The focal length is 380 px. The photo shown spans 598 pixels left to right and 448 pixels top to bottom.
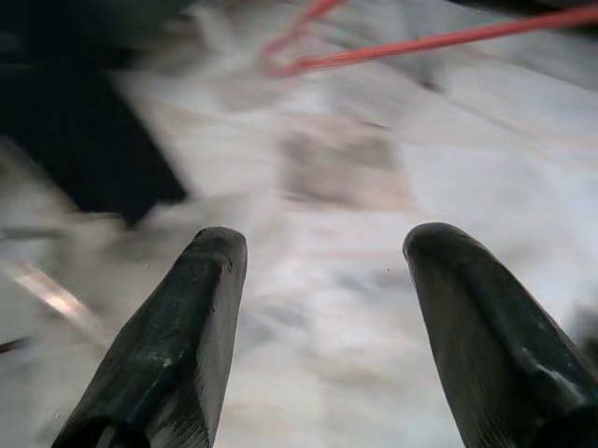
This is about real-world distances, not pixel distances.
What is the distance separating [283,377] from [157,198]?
44.9cm

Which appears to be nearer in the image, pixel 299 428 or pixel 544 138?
pixel 299 428

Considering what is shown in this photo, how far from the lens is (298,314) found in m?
0.817

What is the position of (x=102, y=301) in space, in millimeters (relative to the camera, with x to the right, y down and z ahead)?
(-462, 184, 875)

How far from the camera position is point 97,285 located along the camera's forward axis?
89.8 cm

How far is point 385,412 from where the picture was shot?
2.378 feet

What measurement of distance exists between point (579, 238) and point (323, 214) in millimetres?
562

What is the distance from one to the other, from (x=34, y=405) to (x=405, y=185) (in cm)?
95.9

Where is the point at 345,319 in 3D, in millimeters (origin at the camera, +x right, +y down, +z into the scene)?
(94, 205, 800)

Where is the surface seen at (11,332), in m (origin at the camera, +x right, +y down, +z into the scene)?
(-0.673, 0.256, 0.876)

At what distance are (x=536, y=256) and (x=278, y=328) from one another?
0.575 meters

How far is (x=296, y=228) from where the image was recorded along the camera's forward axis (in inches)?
35.65

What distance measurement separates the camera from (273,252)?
88.5 cm

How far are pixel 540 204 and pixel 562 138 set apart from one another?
20.9 cm

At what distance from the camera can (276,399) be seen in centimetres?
75.8

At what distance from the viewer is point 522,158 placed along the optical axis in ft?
2.993

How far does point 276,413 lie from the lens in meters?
0.748

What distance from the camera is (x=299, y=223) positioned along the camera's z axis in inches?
35.87

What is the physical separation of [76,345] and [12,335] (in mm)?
169

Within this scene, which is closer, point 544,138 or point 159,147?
point 159,147
